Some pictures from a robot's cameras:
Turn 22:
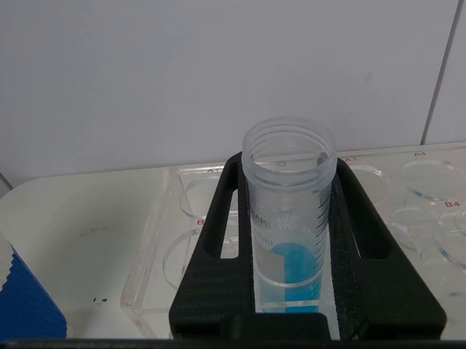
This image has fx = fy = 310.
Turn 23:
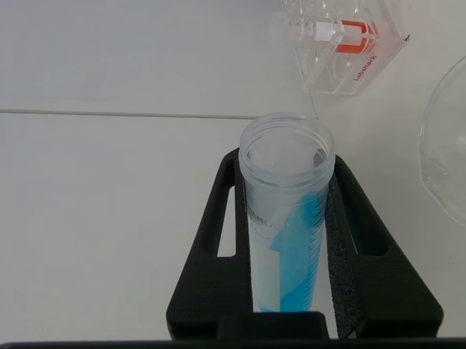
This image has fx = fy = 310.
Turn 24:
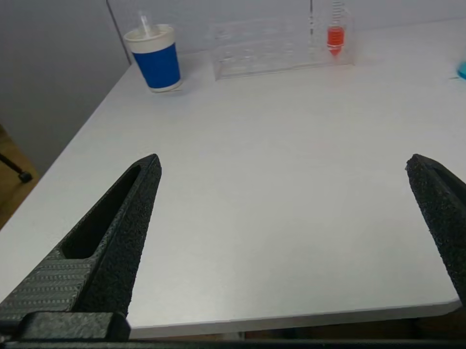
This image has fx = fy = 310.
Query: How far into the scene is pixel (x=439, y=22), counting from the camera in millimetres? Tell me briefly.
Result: Its depth is about 606 millimetres.
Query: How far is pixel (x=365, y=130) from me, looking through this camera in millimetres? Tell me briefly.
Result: About 363 millimetres from the camera.
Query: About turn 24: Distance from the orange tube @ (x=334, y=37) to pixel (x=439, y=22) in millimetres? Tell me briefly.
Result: I get 293 millimetres.
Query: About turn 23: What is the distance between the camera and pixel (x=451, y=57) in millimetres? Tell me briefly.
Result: Its depth is about 255 millimetres.
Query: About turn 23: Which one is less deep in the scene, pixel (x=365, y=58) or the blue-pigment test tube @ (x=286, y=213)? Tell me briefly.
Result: The blue-pigment test tube @ (x=286, y=213) is closer.
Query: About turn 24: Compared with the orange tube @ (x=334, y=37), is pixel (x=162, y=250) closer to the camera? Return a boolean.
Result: true
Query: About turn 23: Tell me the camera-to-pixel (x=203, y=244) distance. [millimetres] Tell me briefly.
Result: It's roughly 86 millimetres from the lens.
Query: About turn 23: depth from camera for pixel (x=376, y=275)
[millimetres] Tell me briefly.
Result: Its depth is about 70 millimetres.
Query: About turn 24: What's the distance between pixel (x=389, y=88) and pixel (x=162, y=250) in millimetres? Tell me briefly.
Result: 375 millimetres
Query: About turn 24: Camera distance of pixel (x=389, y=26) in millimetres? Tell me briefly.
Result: Somewhere near 633 millimetres.
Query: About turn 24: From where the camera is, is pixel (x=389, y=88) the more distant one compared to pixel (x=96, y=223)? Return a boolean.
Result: true
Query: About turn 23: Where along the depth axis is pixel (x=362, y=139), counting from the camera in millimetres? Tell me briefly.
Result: Depth: 374 millimetres.
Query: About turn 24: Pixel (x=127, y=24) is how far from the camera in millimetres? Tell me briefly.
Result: 674 millimetres or so.
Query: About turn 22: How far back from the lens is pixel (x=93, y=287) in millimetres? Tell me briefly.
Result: About 233 millimetres.
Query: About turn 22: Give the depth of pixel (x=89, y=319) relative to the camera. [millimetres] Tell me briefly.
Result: 214 millimetres from the camera.
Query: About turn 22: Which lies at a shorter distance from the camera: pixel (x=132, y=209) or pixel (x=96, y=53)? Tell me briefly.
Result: Pixel (x=96, y=53) is closer to the camera.
